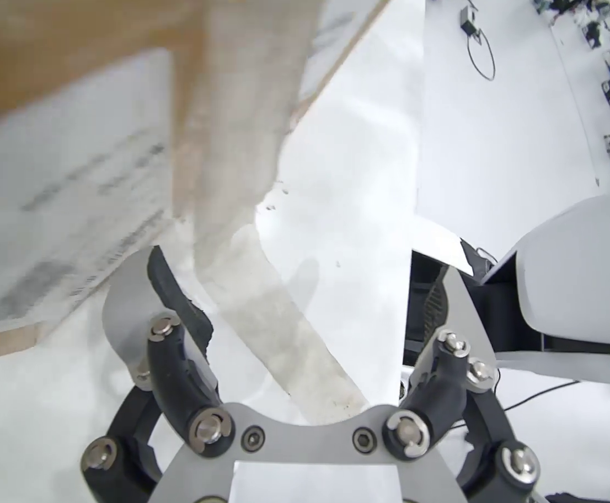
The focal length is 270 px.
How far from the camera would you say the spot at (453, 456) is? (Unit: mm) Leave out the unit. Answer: 1189
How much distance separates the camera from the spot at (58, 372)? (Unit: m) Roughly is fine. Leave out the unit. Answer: 0.13
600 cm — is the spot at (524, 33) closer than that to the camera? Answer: yes
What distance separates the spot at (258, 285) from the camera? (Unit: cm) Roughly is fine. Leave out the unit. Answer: 20
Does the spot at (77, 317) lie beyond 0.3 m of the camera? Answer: no
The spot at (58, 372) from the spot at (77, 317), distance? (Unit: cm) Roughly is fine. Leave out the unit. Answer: 3
